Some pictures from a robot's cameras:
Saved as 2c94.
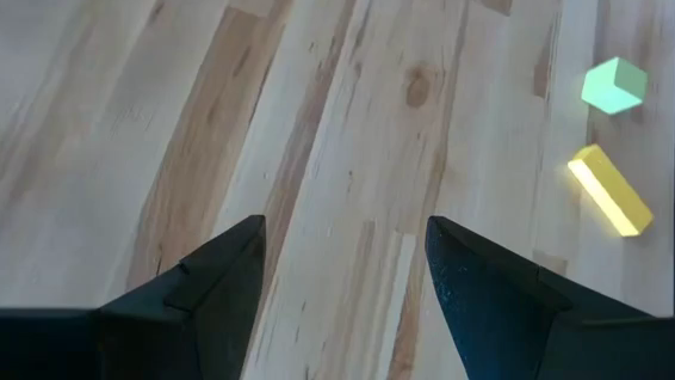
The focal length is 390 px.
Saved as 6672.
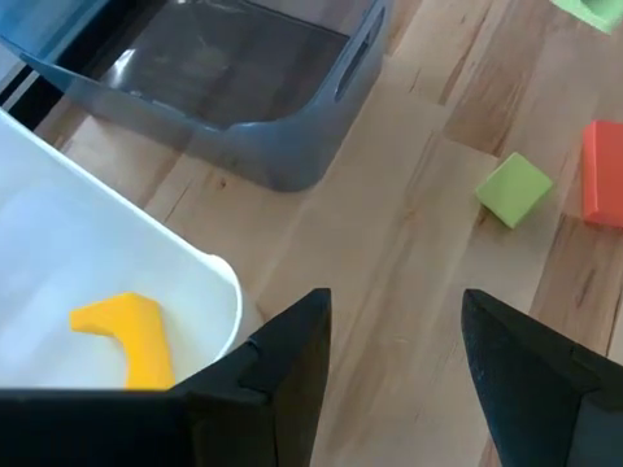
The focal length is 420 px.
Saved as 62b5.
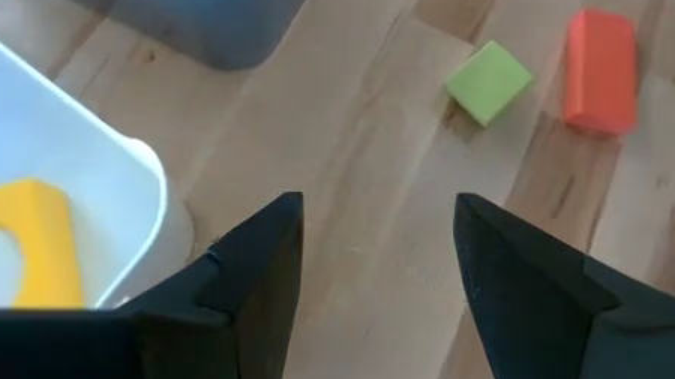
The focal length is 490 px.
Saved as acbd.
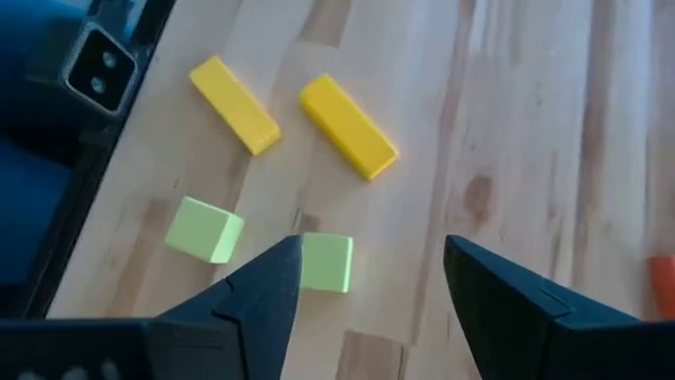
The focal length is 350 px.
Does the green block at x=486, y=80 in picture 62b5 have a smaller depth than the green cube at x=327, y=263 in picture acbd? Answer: No.
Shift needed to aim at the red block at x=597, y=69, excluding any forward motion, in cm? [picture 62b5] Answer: 11.8 centimeters right, then 0.3 centimeters up.
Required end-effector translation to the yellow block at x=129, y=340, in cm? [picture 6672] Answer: 12.7 centimeters left, then 6.2 centimeters down, then 7.9 centimeters forward.
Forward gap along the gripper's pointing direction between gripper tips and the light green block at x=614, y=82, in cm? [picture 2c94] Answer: 21.8 centimeters.
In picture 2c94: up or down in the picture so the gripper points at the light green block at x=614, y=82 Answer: Up.
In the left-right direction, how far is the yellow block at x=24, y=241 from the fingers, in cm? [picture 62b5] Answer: 13.7 centimeters left.
